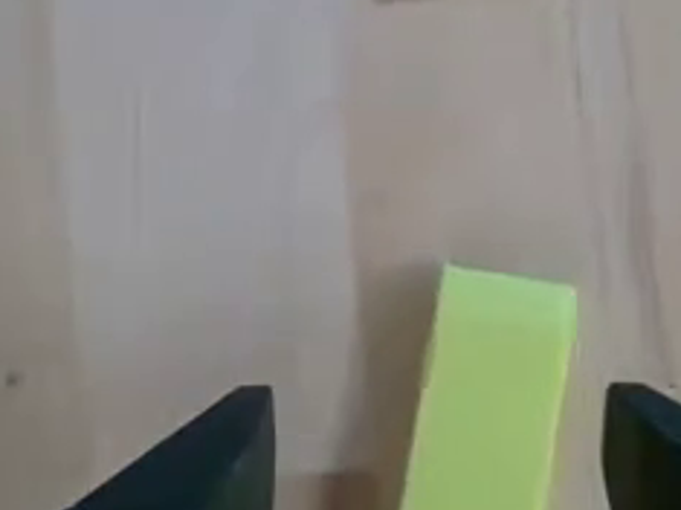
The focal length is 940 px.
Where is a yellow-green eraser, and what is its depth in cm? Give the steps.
Position in the image: (482, 450)
Edges: (416, 437), (550, 459)
Apparent span = √((550 - 416)² + (459 - 437)²) = 136 px
Real span ≈ 2.0 cm
Depth = focal length × real span / apparent span = 940 × 2.0 / 136 = 13.8 cm
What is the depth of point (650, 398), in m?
0.101
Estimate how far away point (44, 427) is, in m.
0.144
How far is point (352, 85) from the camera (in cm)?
14.3
